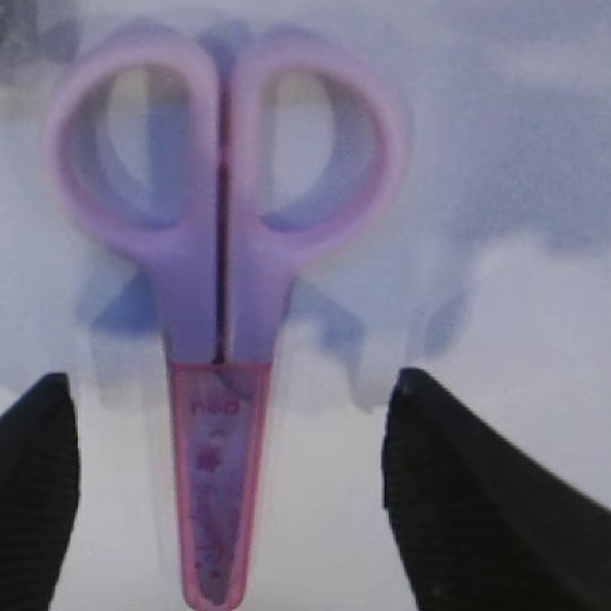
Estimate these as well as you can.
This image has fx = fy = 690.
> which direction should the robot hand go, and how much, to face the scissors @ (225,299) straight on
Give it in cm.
Left 0.0 centimeters, then up 1.8 centimeters
